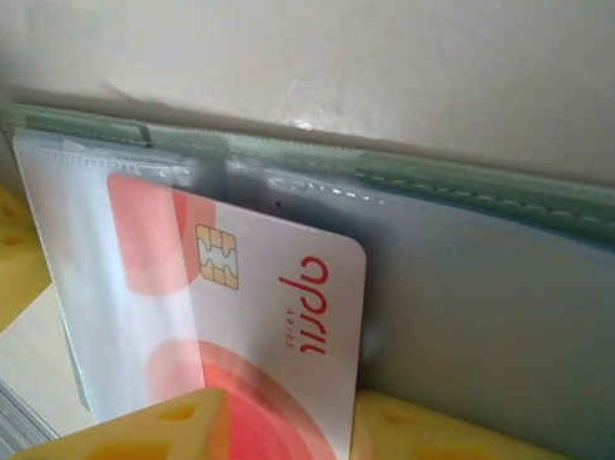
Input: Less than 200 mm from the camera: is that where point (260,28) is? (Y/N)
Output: Y
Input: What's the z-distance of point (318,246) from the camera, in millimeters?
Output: 74 mm
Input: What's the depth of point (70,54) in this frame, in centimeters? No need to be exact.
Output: 10 cm
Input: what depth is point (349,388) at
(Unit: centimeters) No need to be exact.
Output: 8 cm
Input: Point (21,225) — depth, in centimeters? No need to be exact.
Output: 13 cm
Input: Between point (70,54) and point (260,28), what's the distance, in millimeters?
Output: 52 mm
